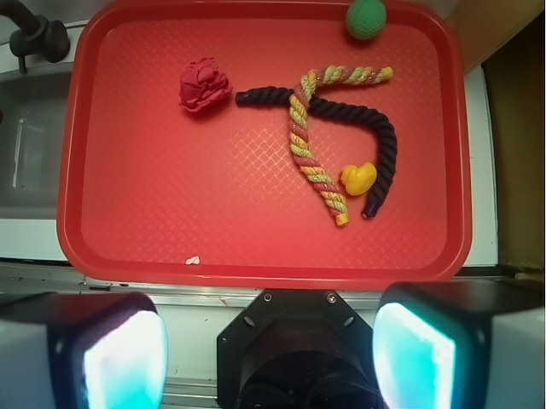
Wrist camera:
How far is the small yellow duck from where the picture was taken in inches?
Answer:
Roughly 10.6 in.
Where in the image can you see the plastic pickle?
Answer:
The camera can't see the plastic pickle from here.
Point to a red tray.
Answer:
(256,246)
